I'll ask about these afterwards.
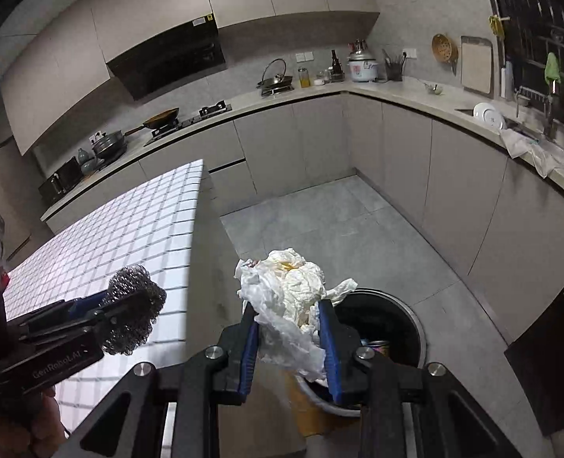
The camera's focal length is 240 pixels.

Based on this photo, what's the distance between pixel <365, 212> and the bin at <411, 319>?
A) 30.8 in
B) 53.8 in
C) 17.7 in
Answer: B
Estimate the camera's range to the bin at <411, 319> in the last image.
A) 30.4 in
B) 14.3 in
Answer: B
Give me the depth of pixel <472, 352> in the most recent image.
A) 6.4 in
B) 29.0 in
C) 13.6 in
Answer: B
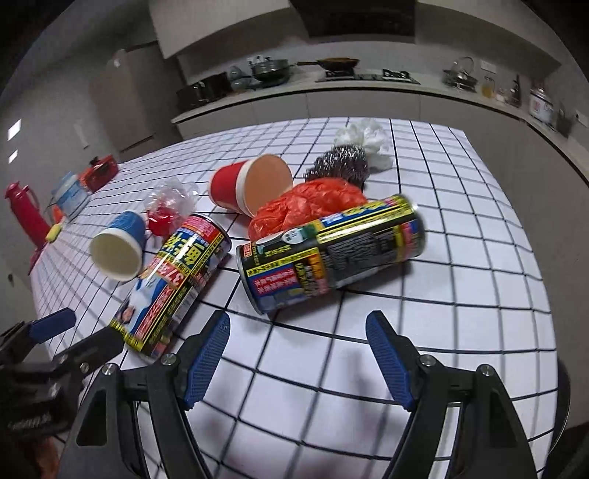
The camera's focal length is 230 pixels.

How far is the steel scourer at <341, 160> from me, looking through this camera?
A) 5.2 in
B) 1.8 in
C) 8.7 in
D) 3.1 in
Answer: C
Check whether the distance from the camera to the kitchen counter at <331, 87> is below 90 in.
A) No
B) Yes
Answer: B
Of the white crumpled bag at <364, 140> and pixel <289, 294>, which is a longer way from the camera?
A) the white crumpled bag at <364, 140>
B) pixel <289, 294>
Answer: A
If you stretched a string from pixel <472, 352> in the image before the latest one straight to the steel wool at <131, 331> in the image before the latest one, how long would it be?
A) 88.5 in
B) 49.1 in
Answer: B
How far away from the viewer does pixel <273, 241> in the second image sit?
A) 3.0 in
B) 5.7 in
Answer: B
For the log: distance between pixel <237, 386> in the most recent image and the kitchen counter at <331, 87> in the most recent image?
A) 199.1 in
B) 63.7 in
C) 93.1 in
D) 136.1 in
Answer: B
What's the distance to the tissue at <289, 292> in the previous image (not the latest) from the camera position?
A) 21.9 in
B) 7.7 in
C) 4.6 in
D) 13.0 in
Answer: C
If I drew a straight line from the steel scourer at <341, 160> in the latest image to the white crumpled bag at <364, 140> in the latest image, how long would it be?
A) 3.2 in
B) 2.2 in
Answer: B
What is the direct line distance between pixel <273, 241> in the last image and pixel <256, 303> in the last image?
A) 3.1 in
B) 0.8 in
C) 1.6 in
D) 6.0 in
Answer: C
